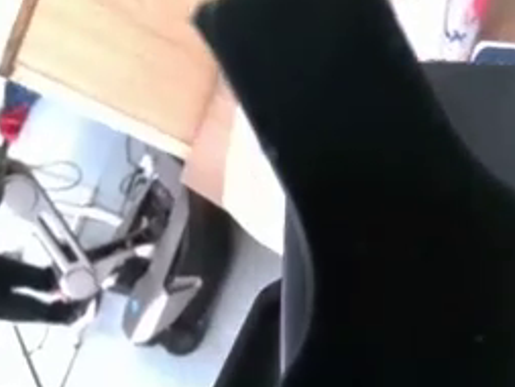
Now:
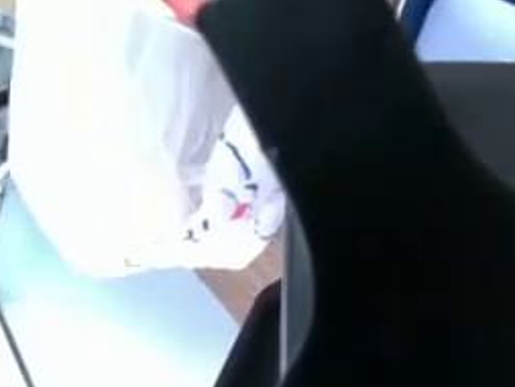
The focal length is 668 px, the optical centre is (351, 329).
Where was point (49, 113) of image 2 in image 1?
[257, 177]
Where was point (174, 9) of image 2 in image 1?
hidden
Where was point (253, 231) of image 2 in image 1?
hidden
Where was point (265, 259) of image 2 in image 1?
hidden
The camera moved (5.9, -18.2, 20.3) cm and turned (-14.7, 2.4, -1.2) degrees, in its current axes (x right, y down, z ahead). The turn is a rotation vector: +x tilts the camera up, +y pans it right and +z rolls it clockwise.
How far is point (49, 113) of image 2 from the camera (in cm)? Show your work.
In image 1: (257, 177)
Lens distortion: small
Corrected for the turn = (257, 177) rotated by (14.7, -2.4, 1.2) degrees = (223, -24)
Parallax in x = 223 - 49 = 174 px
Pixels from centre = 223 - 351 = -128 px
Depth = (focal length * move right - pixels from centre * move ahead) / parallax = (668 * 5.9 - (-128) * 20.3) / 174 = (3941.2 - (-2598.4)) / 174 = 6539.6 / 174 = 37.6 cm
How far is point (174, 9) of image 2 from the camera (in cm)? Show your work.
In image 1: hidden, so can't triangulate
Estimated depth ~ 35.4 cm
